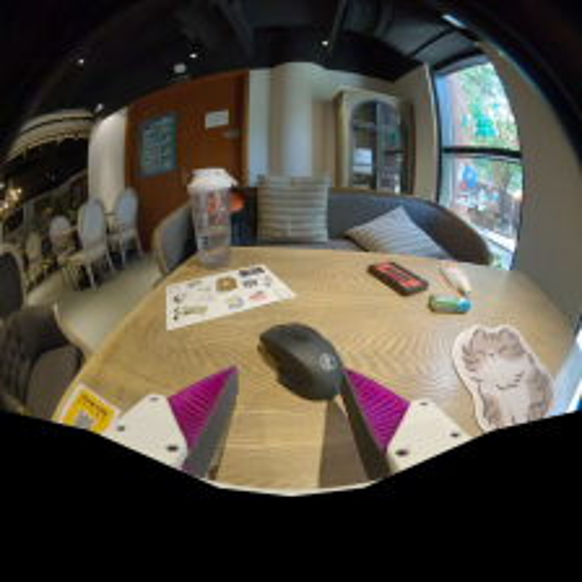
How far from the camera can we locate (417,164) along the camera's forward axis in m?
1.899

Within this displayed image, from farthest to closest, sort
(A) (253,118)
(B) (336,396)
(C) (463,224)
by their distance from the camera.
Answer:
(A) (253,118) > (C) (463,224) > (B) (336,396)

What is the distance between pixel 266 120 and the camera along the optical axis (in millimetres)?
2045

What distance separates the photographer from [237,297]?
0.393m

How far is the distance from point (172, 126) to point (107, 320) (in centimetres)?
247.9

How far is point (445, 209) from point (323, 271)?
135.9cm

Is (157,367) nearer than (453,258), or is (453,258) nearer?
(157,367)

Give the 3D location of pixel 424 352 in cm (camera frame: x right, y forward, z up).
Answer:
(18.2, 26.3, -8.4)

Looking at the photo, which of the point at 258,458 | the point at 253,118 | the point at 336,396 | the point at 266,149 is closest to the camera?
the point at 258,458

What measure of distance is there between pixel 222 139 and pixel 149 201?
4.562 ft

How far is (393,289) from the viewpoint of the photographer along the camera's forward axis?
41.3 cm

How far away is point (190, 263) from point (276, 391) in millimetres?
427

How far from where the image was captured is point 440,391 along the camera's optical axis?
203mm

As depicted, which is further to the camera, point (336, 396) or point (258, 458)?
point (336, 396)

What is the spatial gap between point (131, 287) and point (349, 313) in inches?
104.64

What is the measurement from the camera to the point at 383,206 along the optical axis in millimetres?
1327

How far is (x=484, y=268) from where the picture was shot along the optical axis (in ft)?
1.746

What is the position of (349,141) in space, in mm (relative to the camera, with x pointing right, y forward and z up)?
(580, 1864, 1484)

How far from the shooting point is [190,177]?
2459 millimetres

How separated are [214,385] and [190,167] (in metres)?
3.047

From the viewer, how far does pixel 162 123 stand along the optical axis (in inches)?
78.70

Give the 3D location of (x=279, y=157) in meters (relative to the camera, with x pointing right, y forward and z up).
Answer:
(-0.136, 2.250, 1.497)
